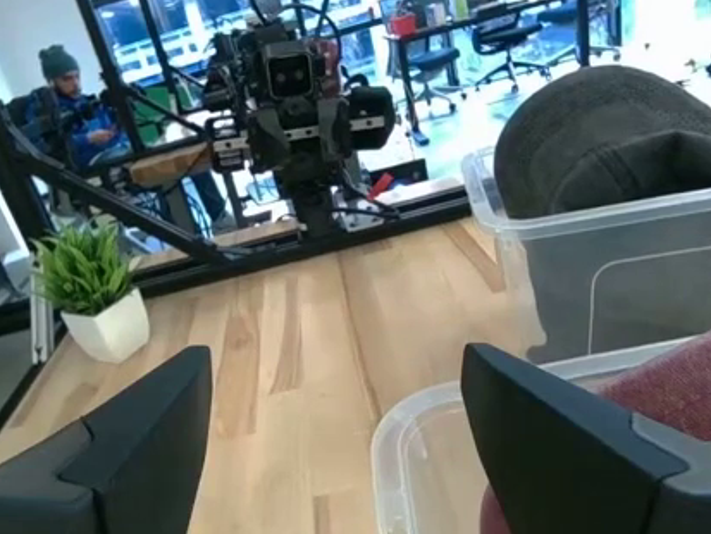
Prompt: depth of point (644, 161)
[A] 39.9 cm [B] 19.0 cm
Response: A

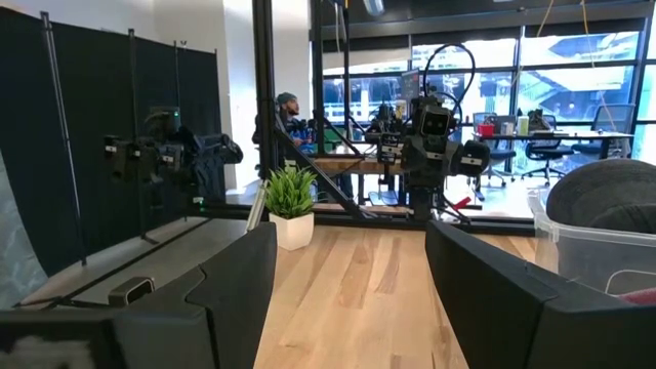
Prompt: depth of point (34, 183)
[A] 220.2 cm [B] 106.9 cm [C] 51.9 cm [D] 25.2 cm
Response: A

